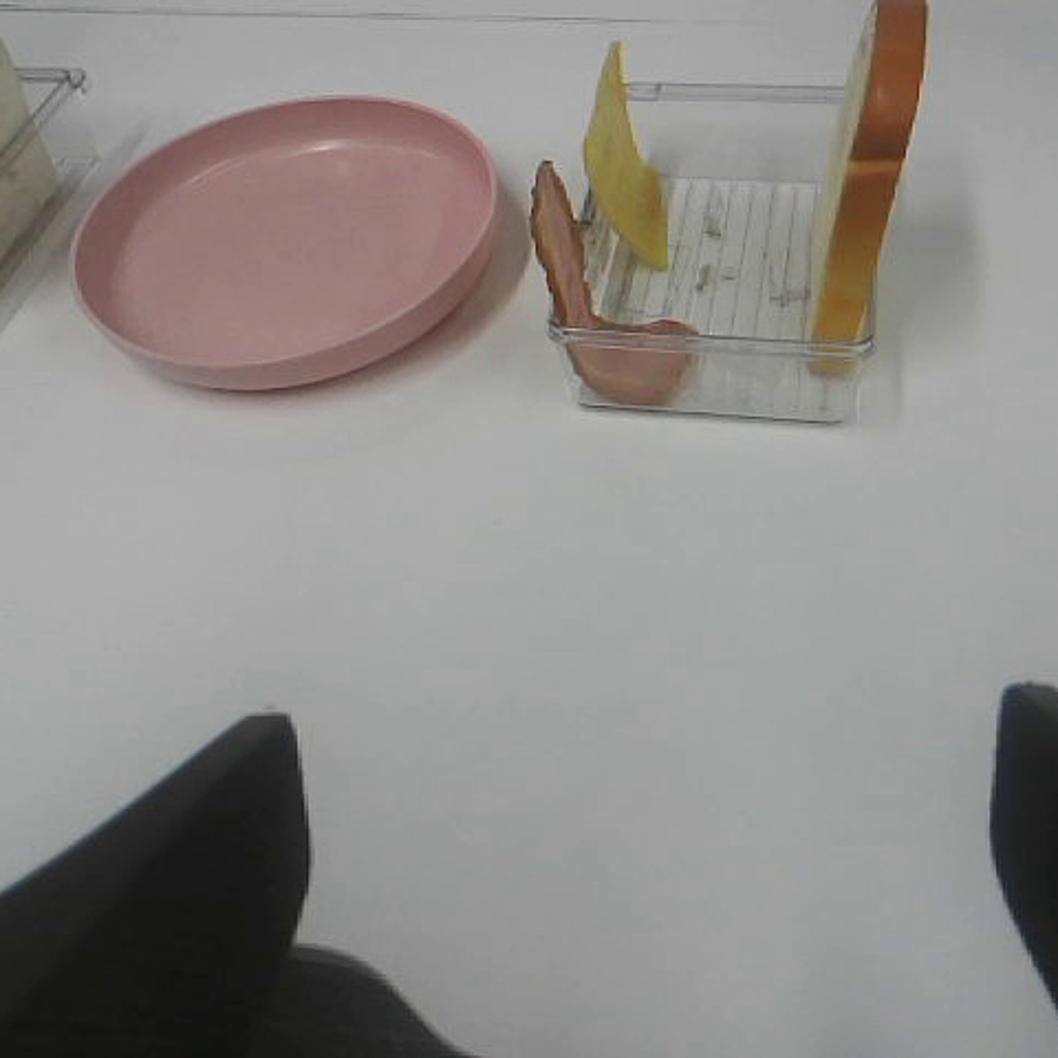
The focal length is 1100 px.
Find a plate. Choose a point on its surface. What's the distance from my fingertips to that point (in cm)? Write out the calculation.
Where the fingertips would meet: pixel (634, 773), depth ≈ 12.0 cm
Plate: pixel (281, 232), depth ≈ 56.9 cm
Forward = object depth - fingertip depth = 56.9 - 12.0 = 44.9 cm
Right of the fingertips ≈ -18.1 cm
Down from the fingertips ≈ -16.2 cm
Straight-line distance = √(forward² + right² + down²) = √(44.9² + (-18.1)² + (-16.2)²) = 51.0 cm
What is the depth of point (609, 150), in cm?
51.7
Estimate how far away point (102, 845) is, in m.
0.089
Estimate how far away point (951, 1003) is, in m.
0.325
